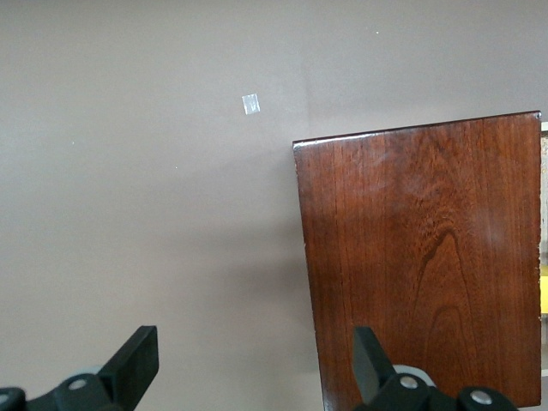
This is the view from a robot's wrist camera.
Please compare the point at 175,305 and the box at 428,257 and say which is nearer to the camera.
box at 428,257
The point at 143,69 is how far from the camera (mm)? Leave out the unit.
543
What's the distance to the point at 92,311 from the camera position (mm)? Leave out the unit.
617
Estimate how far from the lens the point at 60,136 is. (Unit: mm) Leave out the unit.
567
